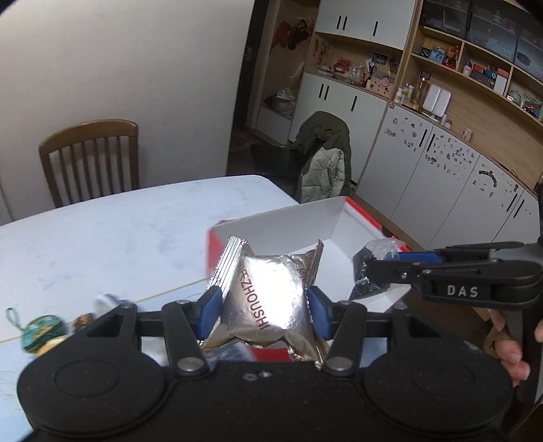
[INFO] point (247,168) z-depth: 2372 mm
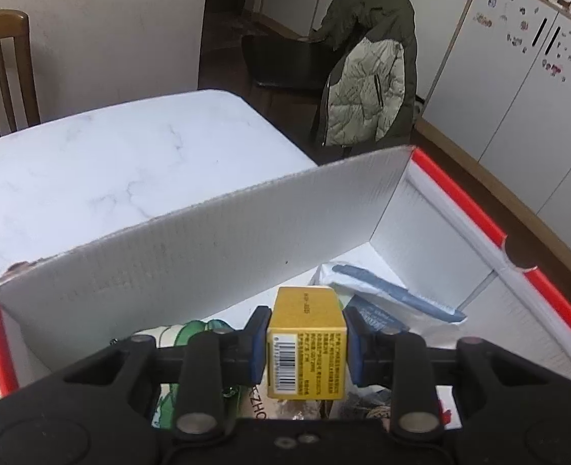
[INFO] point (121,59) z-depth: 980 mm
